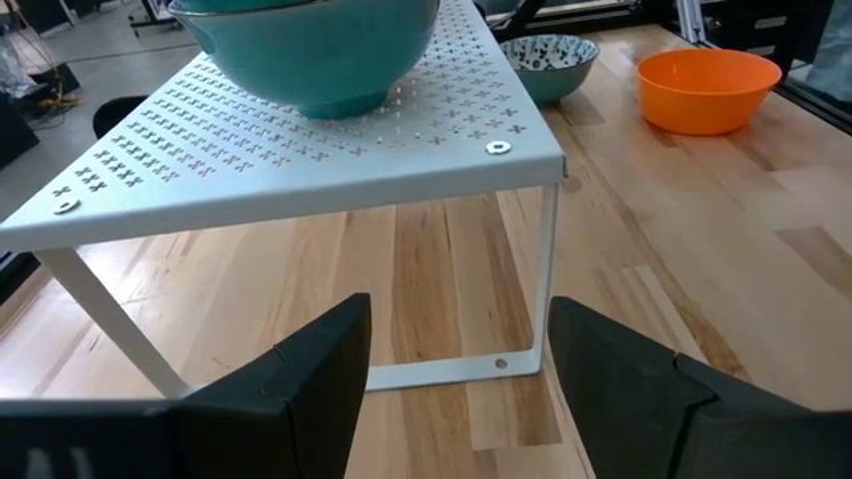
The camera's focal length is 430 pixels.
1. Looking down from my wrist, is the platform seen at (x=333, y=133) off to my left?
yes
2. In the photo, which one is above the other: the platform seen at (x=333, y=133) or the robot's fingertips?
the platform seen at (x=333, y=133)
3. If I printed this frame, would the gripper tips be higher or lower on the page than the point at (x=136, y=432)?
higher
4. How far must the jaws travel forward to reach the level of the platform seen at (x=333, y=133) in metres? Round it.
about 0.10 m
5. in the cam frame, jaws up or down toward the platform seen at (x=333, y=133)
up
